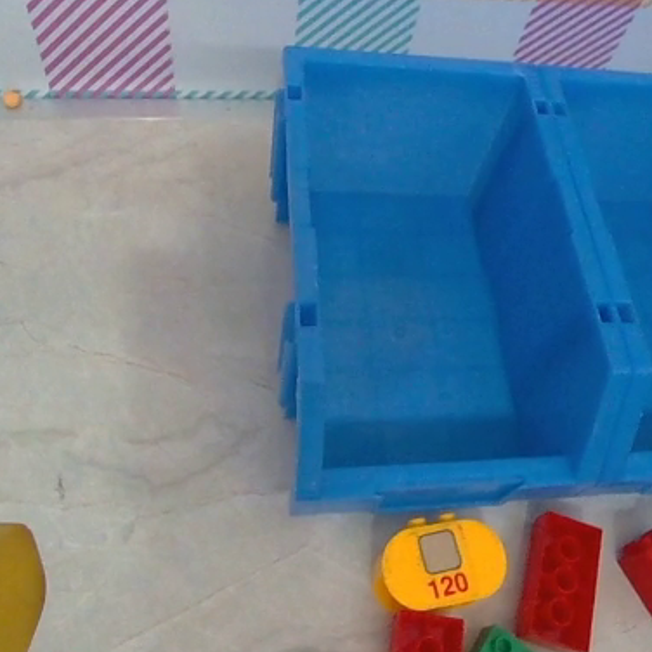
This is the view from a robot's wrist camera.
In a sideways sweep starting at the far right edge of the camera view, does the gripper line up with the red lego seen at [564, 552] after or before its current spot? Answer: before
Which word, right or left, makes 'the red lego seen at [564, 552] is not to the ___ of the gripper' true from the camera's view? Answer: left
